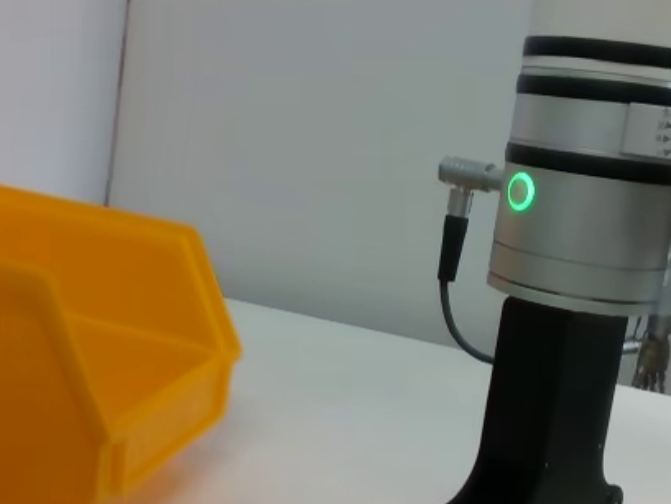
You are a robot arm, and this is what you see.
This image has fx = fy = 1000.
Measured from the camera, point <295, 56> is 85.2 centimeters away.
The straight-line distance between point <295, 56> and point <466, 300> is 25.4 centimeters.
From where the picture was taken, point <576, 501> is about 33.5 centimeters away.
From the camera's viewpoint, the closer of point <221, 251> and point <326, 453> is point <326, 453>.
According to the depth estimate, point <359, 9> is 83.3 centimeters from the camera.
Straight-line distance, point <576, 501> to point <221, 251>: 59.8 centimeters.
